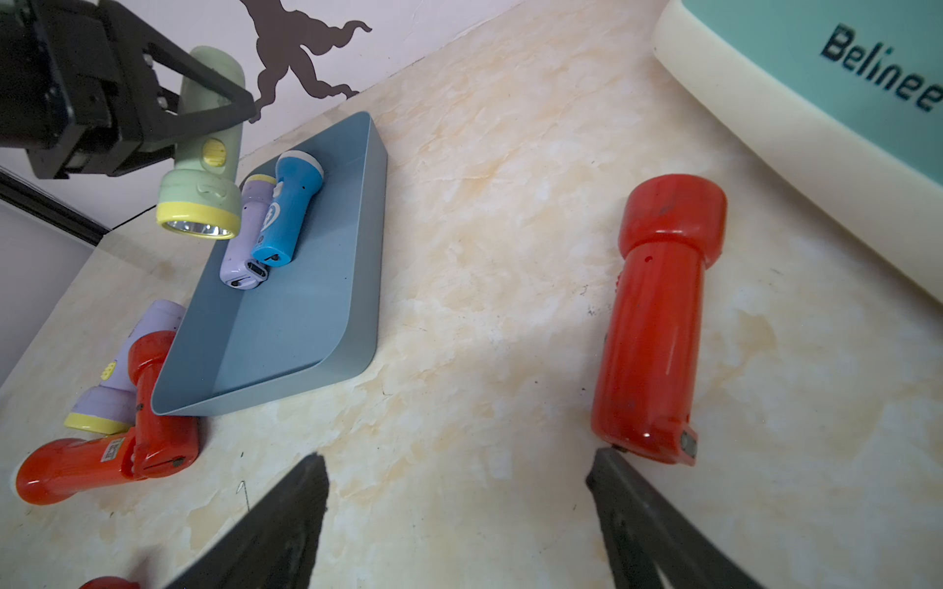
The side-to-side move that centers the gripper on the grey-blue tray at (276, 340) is 0.167 m left.
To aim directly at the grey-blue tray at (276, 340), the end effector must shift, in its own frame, down.
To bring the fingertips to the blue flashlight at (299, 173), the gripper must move 0.175 m left, 0.032 m up and 0.301 m forward.
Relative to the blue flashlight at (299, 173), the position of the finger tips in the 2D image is lower.
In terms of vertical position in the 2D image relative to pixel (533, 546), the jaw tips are further up.
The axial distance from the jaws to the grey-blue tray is 0.179 m.
